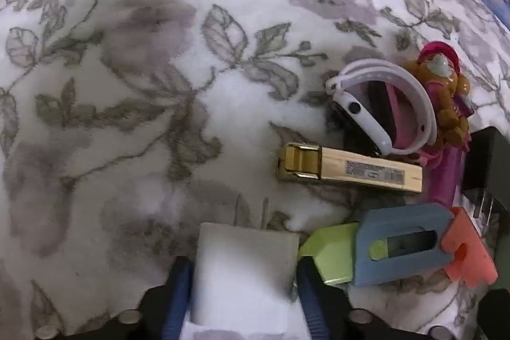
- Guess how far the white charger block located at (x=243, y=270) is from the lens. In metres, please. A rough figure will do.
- 0.11 metres
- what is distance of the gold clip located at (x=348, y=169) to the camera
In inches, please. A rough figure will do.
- 5 inches
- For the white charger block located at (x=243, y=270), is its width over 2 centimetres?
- Yes
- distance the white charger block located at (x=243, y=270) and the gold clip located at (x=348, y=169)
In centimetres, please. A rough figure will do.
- 7 centimetres
